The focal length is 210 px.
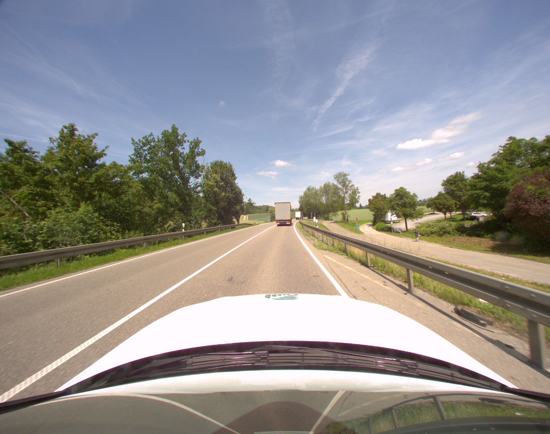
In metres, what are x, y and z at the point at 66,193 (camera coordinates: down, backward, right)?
(-1.31, -12.13, -12.49)

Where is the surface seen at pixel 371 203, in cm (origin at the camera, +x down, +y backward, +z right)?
(-365, -6398, 2880)

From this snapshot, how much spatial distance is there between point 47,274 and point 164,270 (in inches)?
123

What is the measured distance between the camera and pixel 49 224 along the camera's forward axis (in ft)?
28.9

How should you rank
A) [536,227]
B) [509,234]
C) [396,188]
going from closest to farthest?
[536,227]
[509,234]
[396,188]

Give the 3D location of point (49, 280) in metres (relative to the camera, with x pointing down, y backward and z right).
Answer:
(1.75, -5.65, -6.28)

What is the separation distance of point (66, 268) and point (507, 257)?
1168 inches

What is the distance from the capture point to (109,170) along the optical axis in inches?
479

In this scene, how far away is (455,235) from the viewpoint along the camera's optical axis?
30837mm

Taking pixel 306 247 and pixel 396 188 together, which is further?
pixel 396 188

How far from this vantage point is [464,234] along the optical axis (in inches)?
1191

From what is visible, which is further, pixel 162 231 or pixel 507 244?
pixel 507 244

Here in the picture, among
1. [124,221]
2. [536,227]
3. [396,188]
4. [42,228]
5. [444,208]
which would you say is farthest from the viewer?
[444,208]

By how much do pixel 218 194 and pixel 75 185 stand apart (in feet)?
60.3

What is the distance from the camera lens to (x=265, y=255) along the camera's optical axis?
8.37m

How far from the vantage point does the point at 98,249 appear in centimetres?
782

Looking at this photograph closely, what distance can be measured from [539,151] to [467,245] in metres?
24.1

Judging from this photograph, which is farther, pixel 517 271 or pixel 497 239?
pixel 497 239

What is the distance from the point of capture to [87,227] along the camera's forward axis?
9.86m

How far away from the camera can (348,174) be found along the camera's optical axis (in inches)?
2386

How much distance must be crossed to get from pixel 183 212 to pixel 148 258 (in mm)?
15487

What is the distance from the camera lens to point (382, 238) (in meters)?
34.0

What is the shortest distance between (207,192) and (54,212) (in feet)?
64.1
